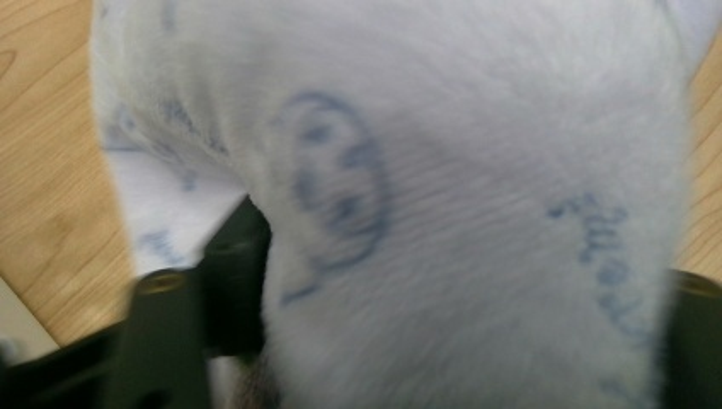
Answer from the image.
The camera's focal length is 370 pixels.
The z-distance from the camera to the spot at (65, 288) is 13.3 cm.
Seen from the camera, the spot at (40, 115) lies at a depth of 13.7 cm.
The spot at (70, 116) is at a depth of 13.8 cm.
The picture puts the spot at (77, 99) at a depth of 13.9 cm.
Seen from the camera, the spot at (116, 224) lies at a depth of 13.6 cm.
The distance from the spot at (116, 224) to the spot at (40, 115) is 5.0 cm.
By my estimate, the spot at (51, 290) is 13.3 cm from the camera.
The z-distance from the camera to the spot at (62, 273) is 13.4 cm.
